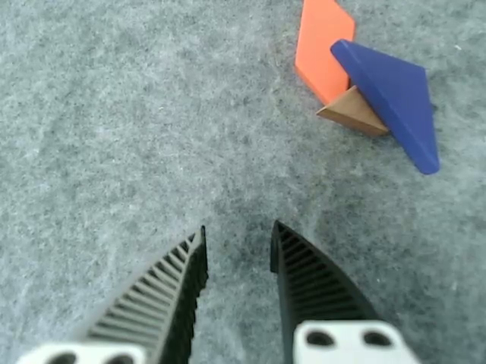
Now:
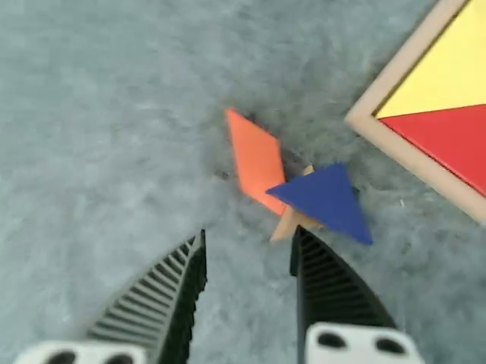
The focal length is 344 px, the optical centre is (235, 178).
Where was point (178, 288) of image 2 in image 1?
on the gripper
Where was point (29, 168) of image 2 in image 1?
out of view
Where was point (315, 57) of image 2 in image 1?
out of view
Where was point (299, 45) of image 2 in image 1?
out of view
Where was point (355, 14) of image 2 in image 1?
out of view
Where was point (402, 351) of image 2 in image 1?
on the gripper
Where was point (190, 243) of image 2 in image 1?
on the gripper
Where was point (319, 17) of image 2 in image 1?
out of view
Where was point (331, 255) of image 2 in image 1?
on the gripper
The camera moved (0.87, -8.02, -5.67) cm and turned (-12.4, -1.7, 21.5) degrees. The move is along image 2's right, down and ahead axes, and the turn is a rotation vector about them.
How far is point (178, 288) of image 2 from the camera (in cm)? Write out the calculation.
Same point in image 1: it moves with the camera, so can't triangulate
Depth by eye ≈ 9.2 cm
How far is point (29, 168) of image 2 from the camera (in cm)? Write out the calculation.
Same point in image 1: out of view, so can't triangulate
Depth by eye ≈ 21.1 cm
